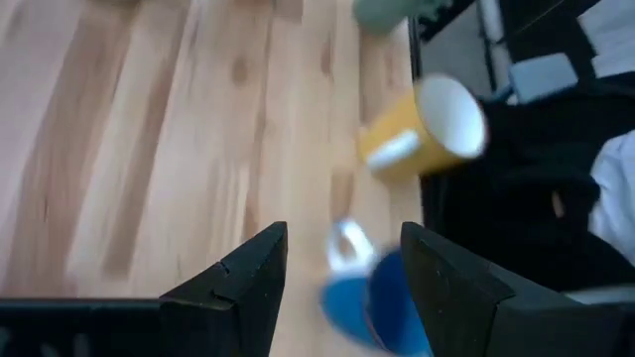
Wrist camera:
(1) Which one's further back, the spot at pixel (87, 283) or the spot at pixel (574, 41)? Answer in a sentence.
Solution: Of the spot at pixel (87, 283) and the spot at pixel (574, 41), the more distant from the viewpoint is the spot at pixel (574, 41).
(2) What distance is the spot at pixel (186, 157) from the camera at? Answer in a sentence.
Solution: From the viewpoint of this photo, the spot at pixel (186, 157) is 11.8 inches away.
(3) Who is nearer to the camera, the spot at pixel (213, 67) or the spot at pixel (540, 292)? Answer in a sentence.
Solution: Between the spot at pixel (213, 67) and the spot at pixel (540, 292), the one that comes first in depth is the spot at pixel (540, 292).
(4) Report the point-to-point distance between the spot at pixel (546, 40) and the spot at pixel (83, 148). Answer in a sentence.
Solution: Taking depth into account, the spot at pixel (546, 40) and the spot at pixel (83, 148) are 107.2 inches apart.
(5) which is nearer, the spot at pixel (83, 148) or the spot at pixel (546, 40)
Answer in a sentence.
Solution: Of the spot at pixel (83, 148) and the spot at pixel (546, 40), the lower depth value goes to the spot at pixel (83, 148).
